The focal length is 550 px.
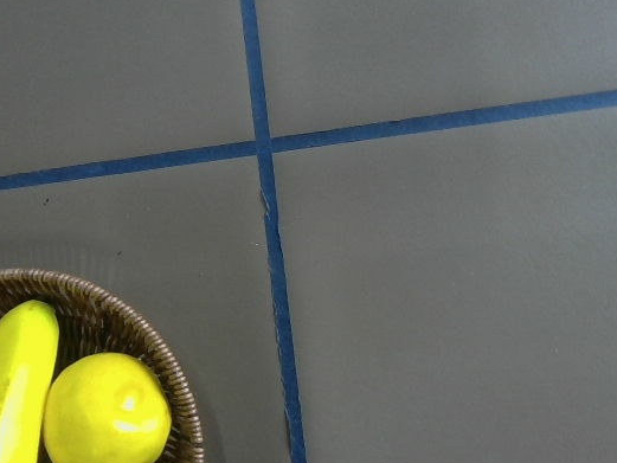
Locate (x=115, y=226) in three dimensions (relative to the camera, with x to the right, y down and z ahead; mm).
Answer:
(-134, -3, 378)

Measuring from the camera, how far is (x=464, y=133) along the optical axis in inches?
13.99

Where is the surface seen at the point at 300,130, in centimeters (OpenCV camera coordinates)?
(-0.6, -6.7, 36.6)

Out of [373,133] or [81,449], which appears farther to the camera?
[373,133]

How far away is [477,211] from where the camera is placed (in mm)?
355

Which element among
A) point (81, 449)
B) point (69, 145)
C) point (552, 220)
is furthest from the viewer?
point (69, 145)

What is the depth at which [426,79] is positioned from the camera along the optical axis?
35.7cm

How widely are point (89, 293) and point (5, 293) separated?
0.220 feet

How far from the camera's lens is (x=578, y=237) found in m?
0.349

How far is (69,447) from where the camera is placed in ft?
0.974

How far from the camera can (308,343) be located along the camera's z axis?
0.366 metres

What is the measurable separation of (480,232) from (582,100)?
0.104 meters

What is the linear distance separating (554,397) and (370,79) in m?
0.236

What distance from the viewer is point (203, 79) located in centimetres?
37.2

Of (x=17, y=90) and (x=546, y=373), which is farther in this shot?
(x=17, y=90)

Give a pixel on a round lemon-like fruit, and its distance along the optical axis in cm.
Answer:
(105, 419), 30.1 cm

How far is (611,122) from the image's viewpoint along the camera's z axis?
13.65 inches

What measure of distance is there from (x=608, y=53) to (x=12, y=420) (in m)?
0.411
